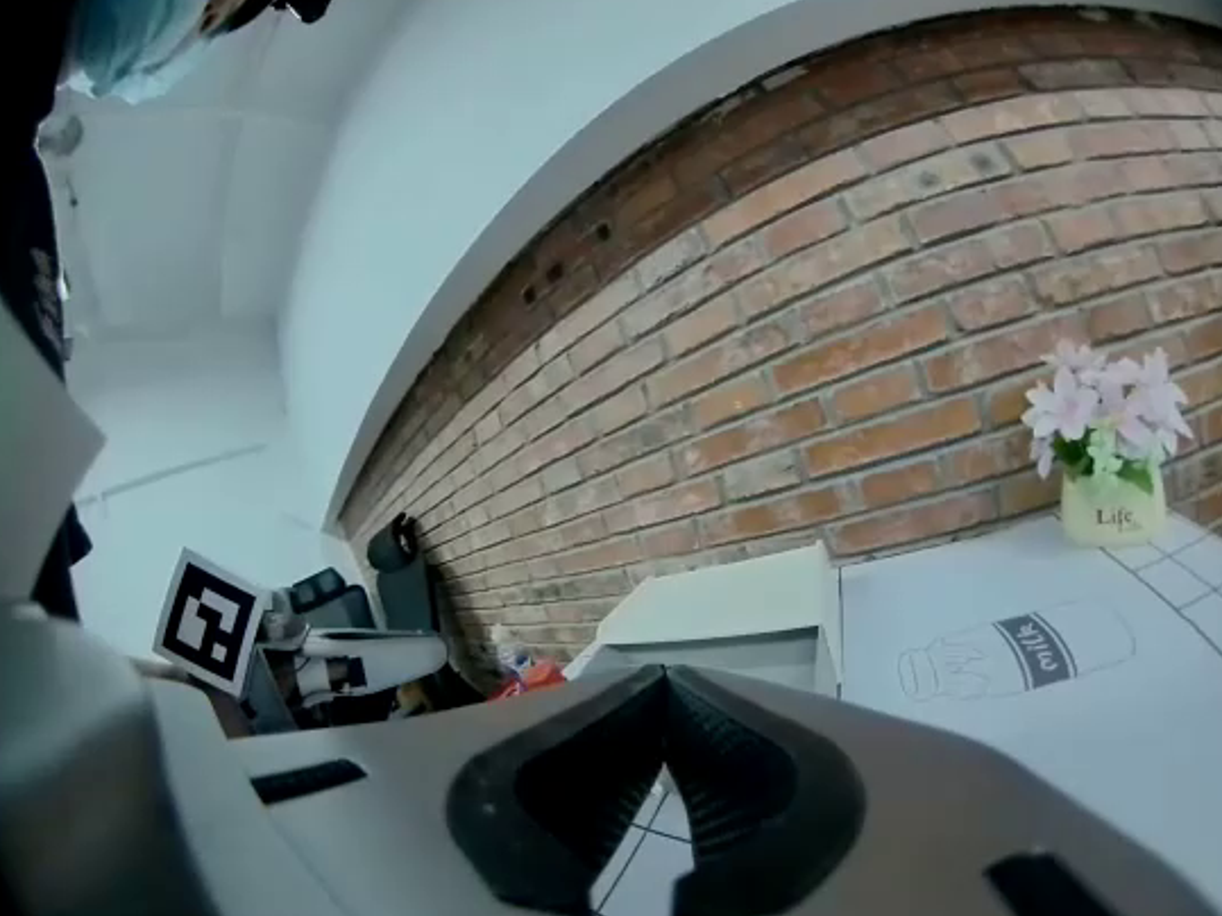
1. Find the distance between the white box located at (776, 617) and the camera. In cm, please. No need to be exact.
27cm.
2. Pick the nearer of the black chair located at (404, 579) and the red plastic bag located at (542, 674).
The red plastic bag.
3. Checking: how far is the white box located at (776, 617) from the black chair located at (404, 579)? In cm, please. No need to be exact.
126cm.
